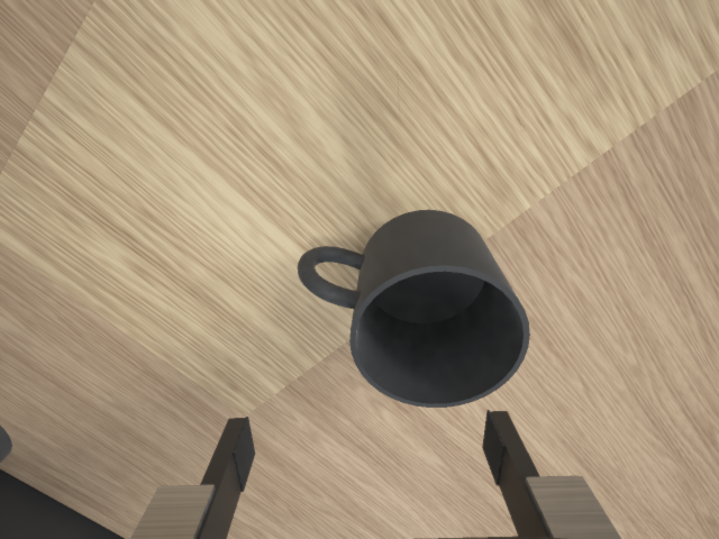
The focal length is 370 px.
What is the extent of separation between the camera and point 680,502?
1.153 ft

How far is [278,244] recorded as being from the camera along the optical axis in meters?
0.256

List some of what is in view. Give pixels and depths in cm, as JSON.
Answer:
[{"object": "mug", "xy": [427, 314], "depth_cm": 26.9}]

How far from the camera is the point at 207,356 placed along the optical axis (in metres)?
0.308

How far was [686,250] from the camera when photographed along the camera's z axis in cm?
23.9

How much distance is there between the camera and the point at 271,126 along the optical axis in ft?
0.724

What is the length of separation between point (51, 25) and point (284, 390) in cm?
28.7

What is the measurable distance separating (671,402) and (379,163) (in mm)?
302

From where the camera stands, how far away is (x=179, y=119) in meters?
0.223

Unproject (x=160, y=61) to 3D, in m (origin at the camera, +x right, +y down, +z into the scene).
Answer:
(-0.113, -0.118, 0.209)

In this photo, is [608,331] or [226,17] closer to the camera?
[226,17]

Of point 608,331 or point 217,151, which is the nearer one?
point 217,151

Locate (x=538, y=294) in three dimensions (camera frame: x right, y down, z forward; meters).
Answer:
(0.126, 0.018, 0.261)

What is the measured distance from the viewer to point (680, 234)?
0.234m

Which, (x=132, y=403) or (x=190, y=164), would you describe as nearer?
(x=190, y=164)

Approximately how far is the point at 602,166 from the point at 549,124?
0.043 m

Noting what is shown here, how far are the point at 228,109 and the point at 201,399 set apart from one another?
249 millimetres

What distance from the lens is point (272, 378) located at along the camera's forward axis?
31.4cm
